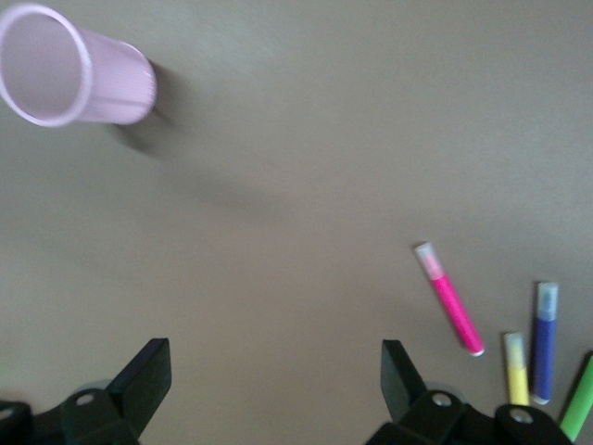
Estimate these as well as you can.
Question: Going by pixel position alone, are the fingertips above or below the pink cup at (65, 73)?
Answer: Below.

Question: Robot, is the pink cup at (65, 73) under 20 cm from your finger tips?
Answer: Nope.

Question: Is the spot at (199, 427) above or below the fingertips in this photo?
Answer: Below.

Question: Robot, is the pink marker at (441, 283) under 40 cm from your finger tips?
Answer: Yep.

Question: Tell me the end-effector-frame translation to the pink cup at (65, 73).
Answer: Left 22.1 cm; up 19.6 cm; forward 20.4 cm.

